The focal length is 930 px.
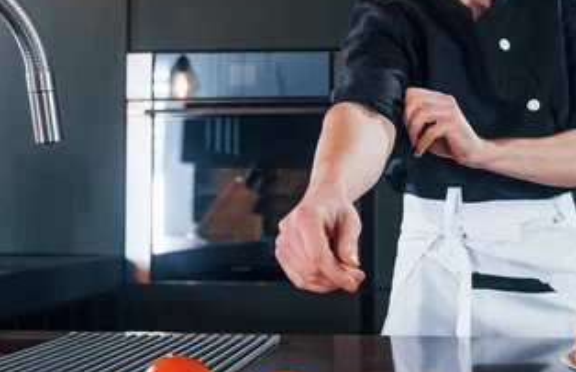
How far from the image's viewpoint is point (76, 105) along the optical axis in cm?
268

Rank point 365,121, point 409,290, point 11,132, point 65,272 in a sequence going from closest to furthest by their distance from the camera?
point 365,121 → point 409,290 → point 65,272 → point 11,132

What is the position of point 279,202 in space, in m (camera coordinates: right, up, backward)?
(-0.02, -0.05, -2.56)

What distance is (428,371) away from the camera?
118 cm

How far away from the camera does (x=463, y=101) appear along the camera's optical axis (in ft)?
6.43

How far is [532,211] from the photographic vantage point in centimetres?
189

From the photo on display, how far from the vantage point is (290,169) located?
255 centimetres

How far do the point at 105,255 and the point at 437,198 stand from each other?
42.3 inches

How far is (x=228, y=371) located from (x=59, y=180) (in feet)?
5.32

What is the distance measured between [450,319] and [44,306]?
945mm

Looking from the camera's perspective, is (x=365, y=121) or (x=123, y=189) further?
(x=123, y=189)

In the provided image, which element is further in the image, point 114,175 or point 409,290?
point 114,175

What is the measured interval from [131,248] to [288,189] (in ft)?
1.54

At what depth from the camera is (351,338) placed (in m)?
1.49

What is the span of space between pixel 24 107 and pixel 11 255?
1.39ft

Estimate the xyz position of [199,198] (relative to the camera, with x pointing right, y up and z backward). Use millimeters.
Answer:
(-244, -36, -2604)

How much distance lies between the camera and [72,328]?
2.49 m

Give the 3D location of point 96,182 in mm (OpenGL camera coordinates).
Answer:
(-532, 10, -2650)

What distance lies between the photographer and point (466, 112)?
1.97 metres

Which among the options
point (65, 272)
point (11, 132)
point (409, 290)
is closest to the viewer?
point (409, 290)

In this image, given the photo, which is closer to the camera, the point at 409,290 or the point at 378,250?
the point at 409,290

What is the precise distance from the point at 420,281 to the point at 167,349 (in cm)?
74

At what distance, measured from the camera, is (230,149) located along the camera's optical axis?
2585 mm
